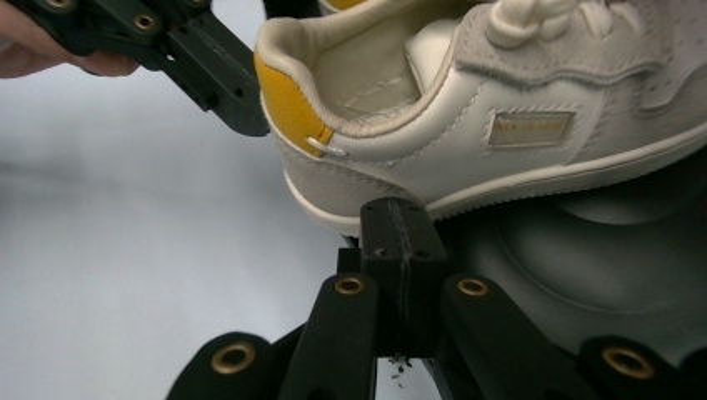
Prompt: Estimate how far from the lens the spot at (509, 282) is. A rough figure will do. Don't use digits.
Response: eleven centimetres

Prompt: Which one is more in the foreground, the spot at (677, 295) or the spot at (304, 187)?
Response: the spot at (677, 295)

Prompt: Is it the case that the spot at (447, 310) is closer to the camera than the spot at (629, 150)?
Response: yes

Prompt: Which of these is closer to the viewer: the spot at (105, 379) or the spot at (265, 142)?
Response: the spot at (105, 379)

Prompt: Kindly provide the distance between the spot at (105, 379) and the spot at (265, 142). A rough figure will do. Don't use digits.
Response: twenty centimetres

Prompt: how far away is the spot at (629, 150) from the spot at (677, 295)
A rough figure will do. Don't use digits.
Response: five centimetres

